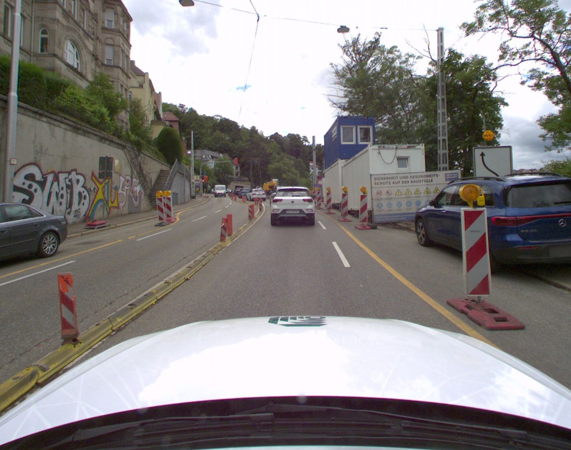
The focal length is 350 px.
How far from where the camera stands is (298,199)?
13.2 metres

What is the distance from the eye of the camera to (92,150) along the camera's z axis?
1682 centimetres

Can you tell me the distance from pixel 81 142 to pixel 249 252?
12031 millimetres

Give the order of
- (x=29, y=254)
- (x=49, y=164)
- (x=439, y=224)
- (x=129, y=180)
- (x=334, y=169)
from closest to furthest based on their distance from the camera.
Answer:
(x=439, y=224) → (x=29, y=254) → (x=49, y=164) → (x=129, y=180) → (x=334, y=169)

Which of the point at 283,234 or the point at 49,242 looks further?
the point at 283,234

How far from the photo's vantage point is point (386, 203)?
12974mm

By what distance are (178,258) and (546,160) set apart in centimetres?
974

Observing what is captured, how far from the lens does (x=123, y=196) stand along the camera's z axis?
20.4 m

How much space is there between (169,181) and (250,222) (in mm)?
18424

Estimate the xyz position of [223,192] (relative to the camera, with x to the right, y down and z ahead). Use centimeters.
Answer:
(-1110, -599, 6330)

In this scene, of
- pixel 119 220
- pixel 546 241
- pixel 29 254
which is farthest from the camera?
pixel 119 220

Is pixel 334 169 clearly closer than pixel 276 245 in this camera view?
No

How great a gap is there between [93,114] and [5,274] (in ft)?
55.0

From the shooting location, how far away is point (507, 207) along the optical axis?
553 centimetres

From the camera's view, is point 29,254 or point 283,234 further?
point 283,234

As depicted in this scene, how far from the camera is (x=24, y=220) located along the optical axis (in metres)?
8.59

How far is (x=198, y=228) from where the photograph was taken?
14.0m

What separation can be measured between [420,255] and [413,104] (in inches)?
720

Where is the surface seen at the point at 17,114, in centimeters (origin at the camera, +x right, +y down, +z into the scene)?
(-922, -379, 1194)

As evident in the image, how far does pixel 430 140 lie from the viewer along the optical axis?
1852 centimetres

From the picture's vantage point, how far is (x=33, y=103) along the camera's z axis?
14.1 meters

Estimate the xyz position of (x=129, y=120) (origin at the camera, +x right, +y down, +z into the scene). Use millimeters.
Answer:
(-17444, -11713, 38662)

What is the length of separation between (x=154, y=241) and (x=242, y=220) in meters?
6.22
